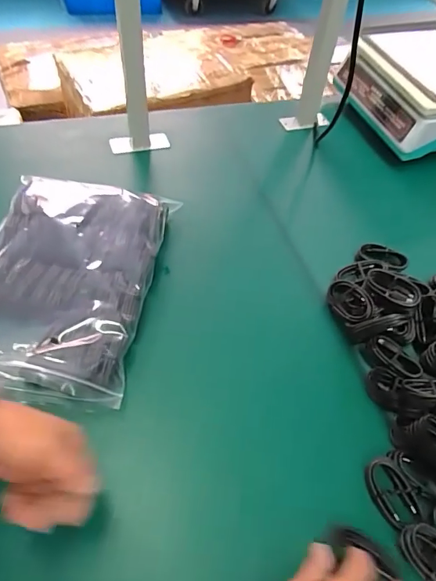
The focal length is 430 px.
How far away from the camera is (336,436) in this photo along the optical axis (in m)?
0.510

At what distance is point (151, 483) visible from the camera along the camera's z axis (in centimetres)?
53.4

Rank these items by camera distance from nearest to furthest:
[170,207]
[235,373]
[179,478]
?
[179,478]
[235,373]
[170,207]

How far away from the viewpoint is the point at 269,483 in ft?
1.668

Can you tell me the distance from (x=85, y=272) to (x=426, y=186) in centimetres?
66.1

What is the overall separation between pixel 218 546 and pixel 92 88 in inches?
56.30

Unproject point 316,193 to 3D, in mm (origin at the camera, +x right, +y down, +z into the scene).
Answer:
(187, -176, 790)

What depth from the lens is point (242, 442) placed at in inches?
21.66

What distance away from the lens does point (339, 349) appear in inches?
22.11

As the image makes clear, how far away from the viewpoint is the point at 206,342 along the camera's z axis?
627 mm

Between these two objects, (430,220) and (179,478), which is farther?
(430,220)

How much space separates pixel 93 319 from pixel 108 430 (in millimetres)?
175

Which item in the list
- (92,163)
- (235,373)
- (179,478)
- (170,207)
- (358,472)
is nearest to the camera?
(358,472)

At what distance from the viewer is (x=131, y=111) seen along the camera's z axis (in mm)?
792

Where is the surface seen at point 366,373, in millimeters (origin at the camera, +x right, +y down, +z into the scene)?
(190, 107, 520)

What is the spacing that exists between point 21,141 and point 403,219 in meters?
0.707

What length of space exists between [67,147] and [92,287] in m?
0.379

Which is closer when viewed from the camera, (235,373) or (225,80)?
(235,373)

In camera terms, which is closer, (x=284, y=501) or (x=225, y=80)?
(x=284, y=501)

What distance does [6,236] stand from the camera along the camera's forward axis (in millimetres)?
590

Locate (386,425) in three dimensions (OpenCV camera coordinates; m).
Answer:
(0.204, 0.164, 0.490)

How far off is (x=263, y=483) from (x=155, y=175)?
0.536 metres

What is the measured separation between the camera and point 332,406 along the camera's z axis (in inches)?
21.02
